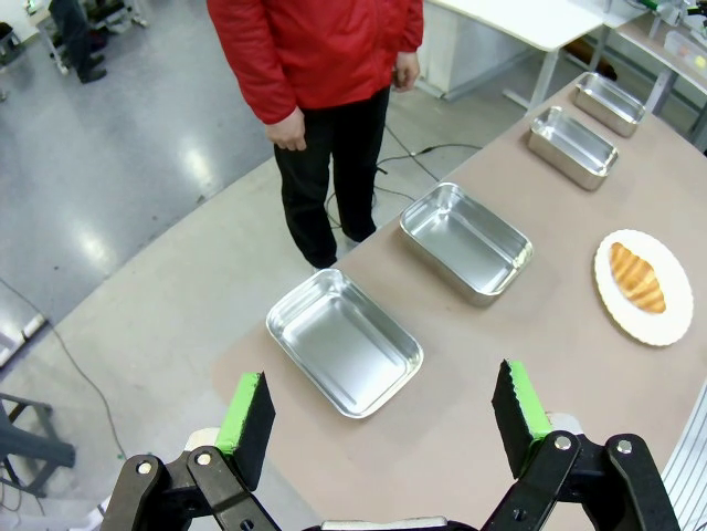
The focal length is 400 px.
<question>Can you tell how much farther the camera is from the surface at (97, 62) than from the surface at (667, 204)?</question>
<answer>2.01 m.</answer>
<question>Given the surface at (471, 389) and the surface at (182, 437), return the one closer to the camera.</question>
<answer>The surface at (471, 389).</answer>
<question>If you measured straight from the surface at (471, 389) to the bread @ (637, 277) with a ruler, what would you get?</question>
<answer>0.34 m.</answer>
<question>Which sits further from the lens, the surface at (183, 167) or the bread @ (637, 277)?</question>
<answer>The surface at (183, 167).</answer>
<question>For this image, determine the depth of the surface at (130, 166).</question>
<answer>1.99 m.</answer>
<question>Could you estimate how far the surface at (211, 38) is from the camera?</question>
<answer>2.70 m.</answer>
